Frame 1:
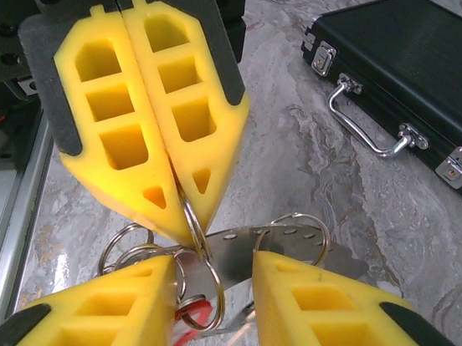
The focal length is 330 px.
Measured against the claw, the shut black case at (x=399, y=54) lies right.
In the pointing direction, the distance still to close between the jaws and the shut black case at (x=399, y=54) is 31.4 cm.
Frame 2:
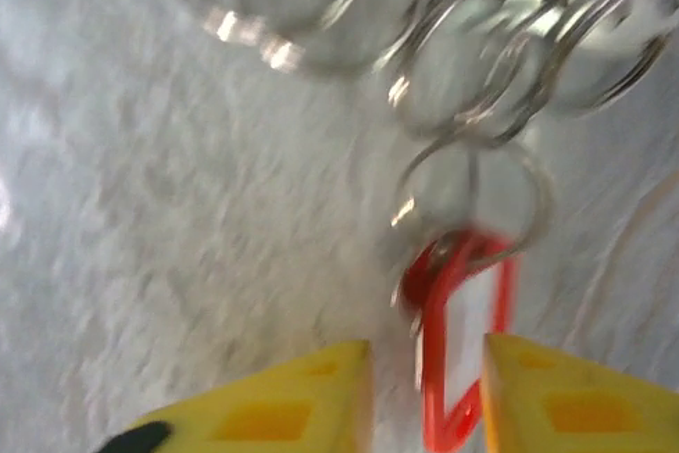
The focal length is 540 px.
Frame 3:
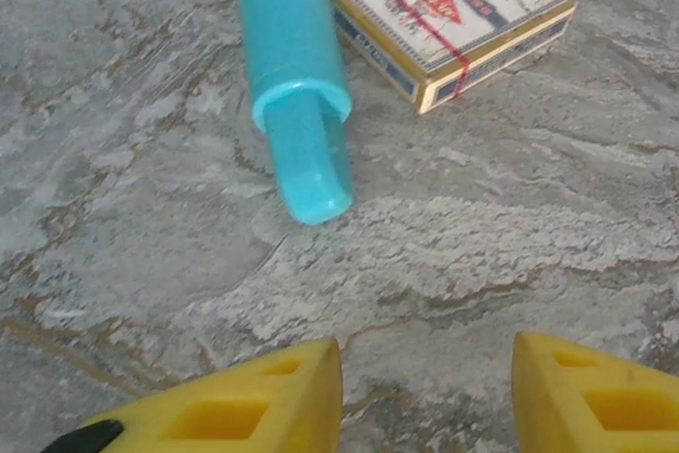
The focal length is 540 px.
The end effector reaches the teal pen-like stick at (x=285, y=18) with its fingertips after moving 4.6 cm to the left, 3.7 cm up and 11.1 cm forward.
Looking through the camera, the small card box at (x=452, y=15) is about 21.1 cm away.
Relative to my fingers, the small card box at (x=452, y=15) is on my right.
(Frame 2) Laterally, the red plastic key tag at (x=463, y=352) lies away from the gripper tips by 0.7 cm to the right.
